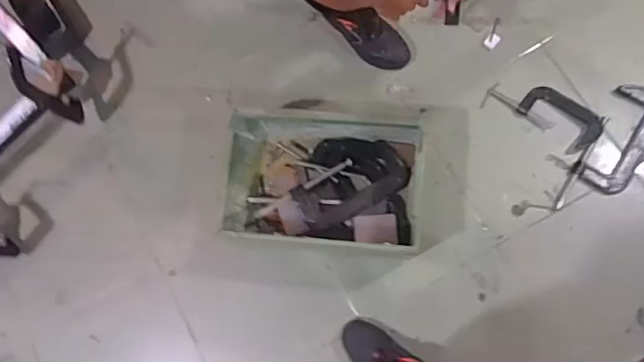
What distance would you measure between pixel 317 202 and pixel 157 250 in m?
0.460

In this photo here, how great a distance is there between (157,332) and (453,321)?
0.771m

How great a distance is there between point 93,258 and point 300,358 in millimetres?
622

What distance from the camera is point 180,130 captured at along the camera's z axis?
1.519 meters

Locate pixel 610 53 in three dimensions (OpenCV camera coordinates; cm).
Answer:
(74.7, -33.1, 142.3)

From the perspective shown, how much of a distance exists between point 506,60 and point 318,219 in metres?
0.651

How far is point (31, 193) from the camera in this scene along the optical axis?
4.932 feet

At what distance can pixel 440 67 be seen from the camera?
146.8 centimetres

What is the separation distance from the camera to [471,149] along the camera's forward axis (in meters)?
1.445

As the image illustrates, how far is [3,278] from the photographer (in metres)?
1.476

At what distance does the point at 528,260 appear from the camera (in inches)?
54.76

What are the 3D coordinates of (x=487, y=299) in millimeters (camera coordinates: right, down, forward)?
(412, 295, 1367)

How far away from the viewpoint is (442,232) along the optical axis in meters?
1.423

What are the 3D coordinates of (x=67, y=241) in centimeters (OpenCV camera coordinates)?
(-69.3, 16.4, 149.5)

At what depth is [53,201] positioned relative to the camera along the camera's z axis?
1511 millimetres

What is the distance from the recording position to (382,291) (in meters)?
1.419

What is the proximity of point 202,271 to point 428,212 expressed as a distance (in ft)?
2.023

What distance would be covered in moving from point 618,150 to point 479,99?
0.371 metres
